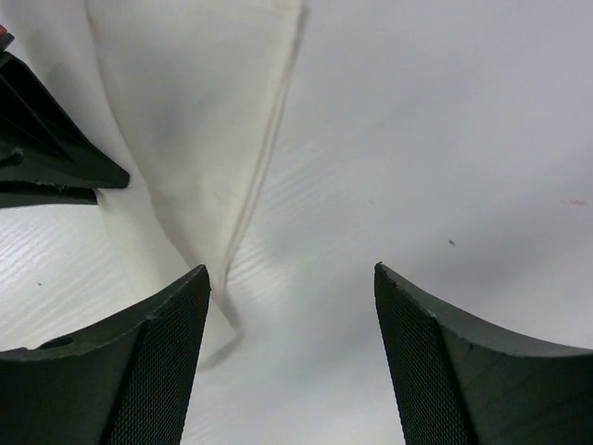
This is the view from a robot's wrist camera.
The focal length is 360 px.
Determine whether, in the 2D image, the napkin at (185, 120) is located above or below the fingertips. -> Above
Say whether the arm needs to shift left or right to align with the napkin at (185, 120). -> Left
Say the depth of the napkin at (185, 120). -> 22.8 centimeters
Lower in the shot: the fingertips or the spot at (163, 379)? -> The spot at (163, 379)
